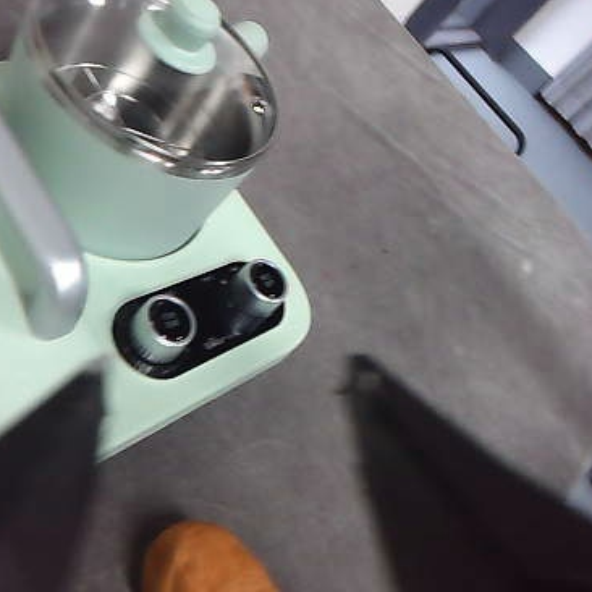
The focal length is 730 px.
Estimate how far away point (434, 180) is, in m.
0.81
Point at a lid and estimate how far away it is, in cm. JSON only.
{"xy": [139, 54], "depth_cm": 41.7}
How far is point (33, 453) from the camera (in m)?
0.09
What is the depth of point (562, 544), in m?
0.07
